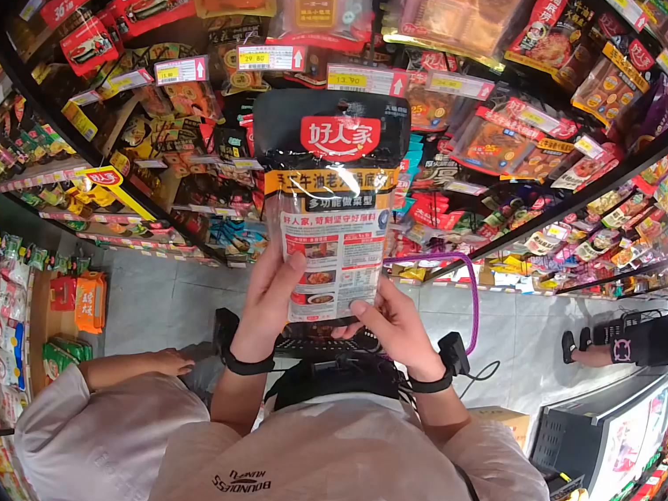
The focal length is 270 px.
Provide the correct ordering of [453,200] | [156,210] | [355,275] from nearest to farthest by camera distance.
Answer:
1. [355,275]
2. [156,210]
3. [453,200]

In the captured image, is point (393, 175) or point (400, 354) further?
point (400, 354)

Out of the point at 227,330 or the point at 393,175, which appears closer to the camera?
the point at 393,175

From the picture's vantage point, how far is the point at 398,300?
306 millimetres

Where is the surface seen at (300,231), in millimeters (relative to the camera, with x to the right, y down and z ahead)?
(-29, -17, 237)

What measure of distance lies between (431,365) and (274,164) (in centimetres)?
29.1

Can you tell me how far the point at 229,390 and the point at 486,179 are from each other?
102.9 centimetres

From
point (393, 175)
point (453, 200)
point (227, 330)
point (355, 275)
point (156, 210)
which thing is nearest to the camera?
point (393, 175)

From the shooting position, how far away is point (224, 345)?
313mm

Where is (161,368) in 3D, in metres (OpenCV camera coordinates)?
(-0.482, 0.319, 0.586)

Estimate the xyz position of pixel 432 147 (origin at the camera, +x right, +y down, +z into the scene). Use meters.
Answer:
(0.273, -0.291, 0.688)

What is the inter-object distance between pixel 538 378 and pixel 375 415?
188.5 cm

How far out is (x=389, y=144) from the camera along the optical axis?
227mm

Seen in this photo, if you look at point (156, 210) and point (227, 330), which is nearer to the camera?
point (227, 330)

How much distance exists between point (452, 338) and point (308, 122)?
1.092 feet

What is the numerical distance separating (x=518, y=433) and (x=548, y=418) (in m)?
0.51

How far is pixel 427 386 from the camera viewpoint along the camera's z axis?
0.32 m

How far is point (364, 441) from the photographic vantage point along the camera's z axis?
288 mm

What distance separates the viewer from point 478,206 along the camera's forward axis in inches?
35.91

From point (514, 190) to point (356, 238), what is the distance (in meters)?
0.74

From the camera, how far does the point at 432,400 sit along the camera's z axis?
13.52 inches

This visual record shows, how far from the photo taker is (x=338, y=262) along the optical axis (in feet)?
0.86

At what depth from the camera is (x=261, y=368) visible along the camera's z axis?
317 millimetres
